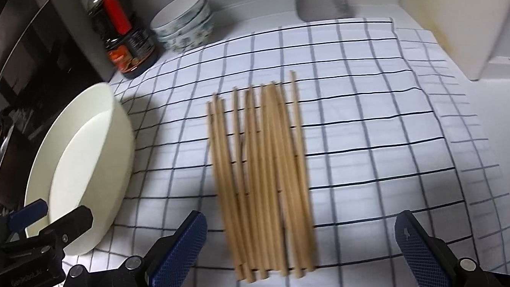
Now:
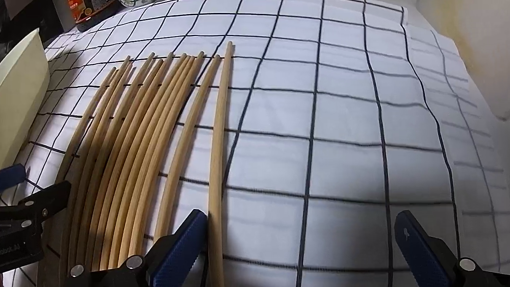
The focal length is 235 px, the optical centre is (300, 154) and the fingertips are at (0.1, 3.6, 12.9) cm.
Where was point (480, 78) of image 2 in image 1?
[454, 54]
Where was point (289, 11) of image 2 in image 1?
[319, 40]
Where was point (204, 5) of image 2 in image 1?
[253, 44]
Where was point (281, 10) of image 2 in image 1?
[313, 40]
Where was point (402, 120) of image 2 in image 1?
[407, 99]
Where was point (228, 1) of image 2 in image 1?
[271, 39]
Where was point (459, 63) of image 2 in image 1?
[437, 49]
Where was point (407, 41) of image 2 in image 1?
[399, 43]
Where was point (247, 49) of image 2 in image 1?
[302, 73]
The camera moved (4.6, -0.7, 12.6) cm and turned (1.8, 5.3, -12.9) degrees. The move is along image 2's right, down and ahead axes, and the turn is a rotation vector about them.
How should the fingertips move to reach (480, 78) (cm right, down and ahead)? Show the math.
Match in image 1: (454, 54)
Lens distortion: too large to triangulate
Depth by eye ~ 20.0 cm
Right of the camera ~ 20.7 cm
Down from the camera ~ -8.7 cm
Offset = (right, down, depth) - fingertips = (20.7, -8.7, 20.0) - (0.1, 3.6, 12.9) = (20.6, -12.3, 7.1) cm
Is that point where the fingertips would close? no
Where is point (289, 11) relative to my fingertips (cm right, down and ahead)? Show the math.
Match in image 1: (319, 40)
Lens distortion: too large to triangulate
Depth by eye ~ 22.1 cm
Right of the camera ~ -1.2 cm
Down from the camera ~ -15.5 cm
Offset = (right, down, depth) - fingertips = (-1.2, -15.5, 22.1) - (0.1, 3.6, 12.9) = (-1.3, -19.1, 9.2) cm
Is that point where the fingertips would close? no
